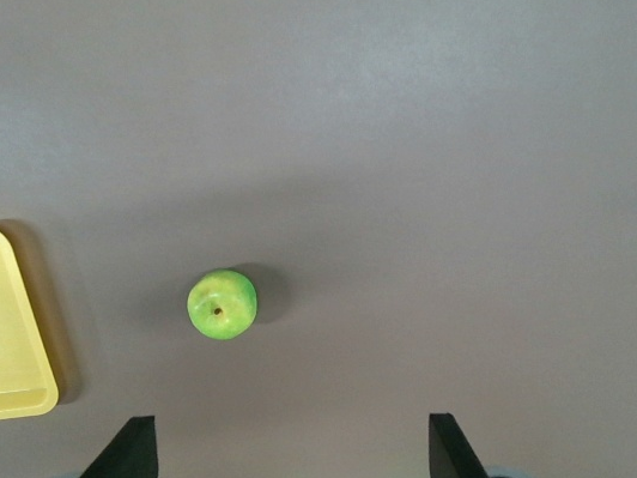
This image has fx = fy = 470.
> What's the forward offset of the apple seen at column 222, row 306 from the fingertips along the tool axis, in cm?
Roughly 35.9 cm
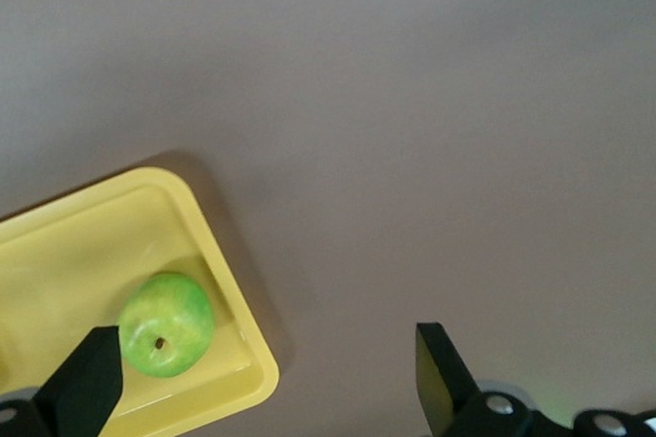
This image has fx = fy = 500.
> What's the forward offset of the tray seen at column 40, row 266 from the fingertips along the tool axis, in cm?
Roughly 27.6 cm
